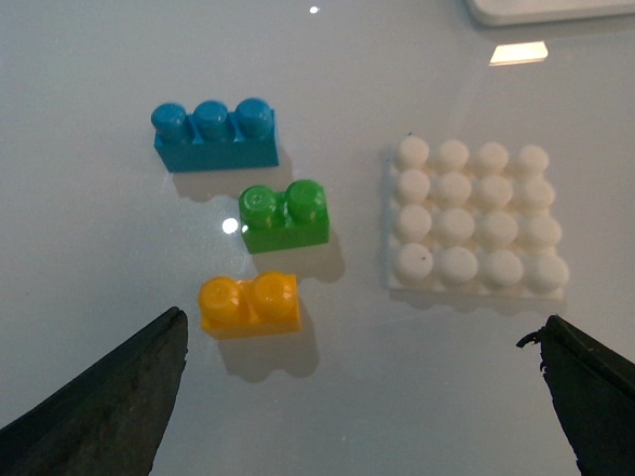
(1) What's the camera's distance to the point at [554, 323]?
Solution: 94 millimetres or so.
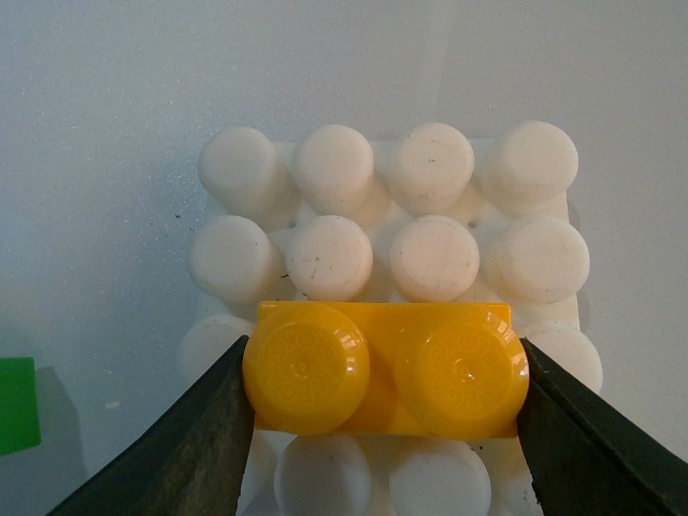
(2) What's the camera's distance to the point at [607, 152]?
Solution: 145 millimetres or so.
